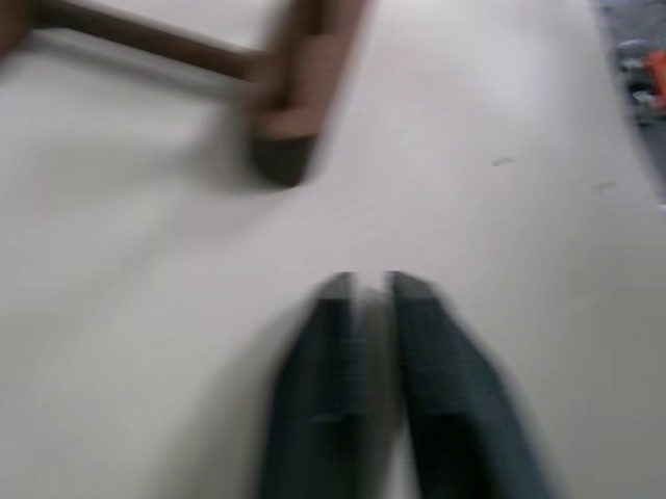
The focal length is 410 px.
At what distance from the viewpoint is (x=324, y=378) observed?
0.066 metres

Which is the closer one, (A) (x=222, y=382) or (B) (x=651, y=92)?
(A) (x=222, y=382)

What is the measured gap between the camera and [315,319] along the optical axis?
0.083 m

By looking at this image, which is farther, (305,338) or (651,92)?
(651,92)

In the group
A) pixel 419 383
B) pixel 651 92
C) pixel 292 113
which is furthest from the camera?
pixel 651 92

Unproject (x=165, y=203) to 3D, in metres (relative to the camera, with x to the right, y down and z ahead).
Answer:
(-0.043, -0.012, 0.104)

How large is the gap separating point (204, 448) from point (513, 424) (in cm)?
5.4

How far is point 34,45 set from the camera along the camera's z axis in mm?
119

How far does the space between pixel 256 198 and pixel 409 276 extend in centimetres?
4.5

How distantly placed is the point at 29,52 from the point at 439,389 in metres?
0.142

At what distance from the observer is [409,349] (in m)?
0.072

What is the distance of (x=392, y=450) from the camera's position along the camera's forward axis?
78mm

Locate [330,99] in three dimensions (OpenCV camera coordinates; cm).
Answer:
(-0.1, -3.9, 10.5)

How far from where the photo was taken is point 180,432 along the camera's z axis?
7.8cm

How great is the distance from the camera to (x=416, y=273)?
0.104m

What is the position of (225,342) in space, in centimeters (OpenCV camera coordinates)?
(-2.3, 1.9, 8.6)

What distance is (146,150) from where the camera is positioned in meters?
0.111

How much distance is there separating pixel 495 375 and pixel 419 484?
0.072ft

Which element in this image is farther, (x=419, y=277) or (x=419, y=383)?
(x=419, y=277)

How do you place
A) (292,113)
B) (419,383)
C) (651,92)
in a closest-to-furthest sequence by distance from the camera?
(419,383)
(292,113)
(651,92)

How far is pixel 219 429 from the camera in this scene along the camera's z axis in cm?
7.7

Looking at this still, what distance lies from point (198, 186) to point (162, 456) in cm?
6.5

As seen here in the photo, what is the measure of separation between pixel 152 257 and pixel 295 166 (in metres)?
0.042
